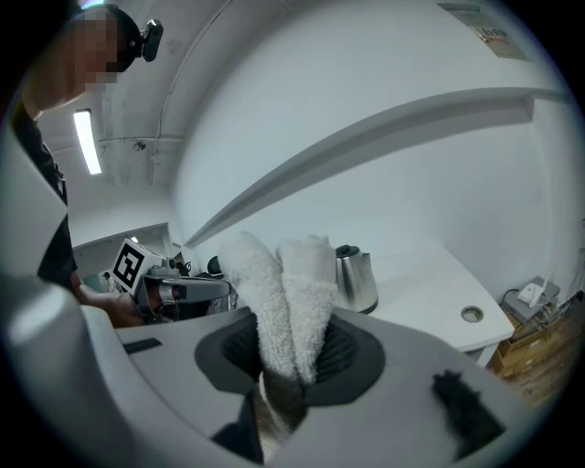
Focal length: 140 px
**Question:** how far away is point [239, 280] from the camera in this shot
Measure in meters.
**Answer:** 0.076 meters

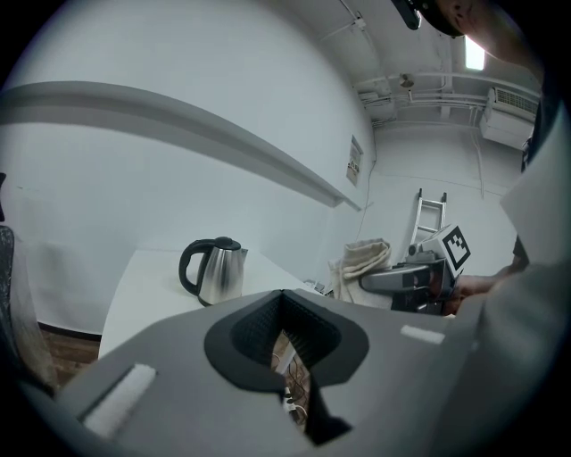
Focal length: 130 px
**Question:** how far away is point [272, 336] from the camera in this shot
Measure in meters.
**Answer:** 0.087 meters

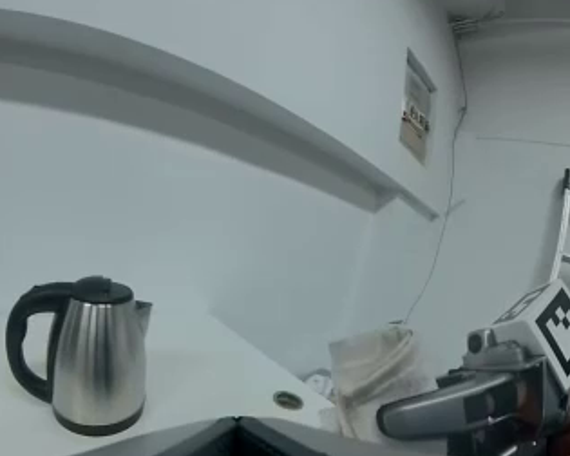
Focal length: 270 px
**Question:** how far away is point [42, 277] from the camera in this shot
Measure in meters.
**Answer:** 0.538 meters

